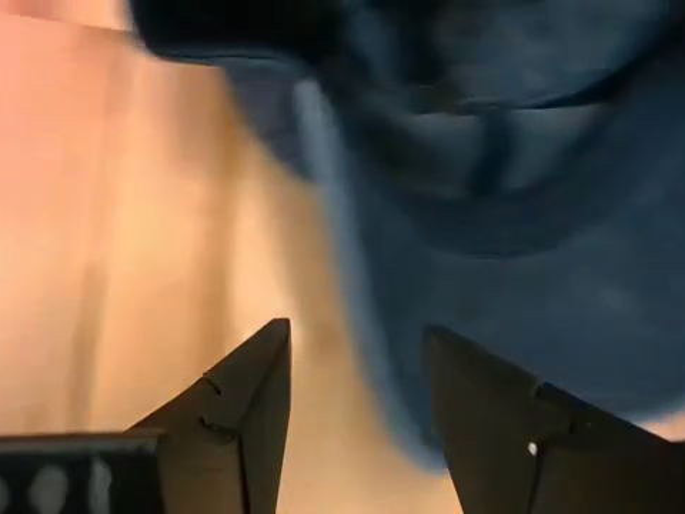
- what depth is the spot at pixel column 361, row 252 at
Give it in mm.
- Its depth is about 170 mm.
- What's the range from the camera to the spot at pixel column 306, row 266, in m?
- About 0.167 m from the camera.
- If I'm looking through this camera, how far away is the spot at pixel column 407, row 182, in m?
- Around 0.181 m.
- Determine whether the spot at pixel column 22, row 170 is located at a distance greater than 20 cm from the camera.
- No
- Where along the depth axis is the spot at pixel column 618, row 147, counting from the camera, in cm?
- The depth is 19.7 cm.
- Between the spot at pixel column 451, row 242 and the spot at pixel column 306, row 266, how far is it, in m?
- About 0.057 m, straight-line.
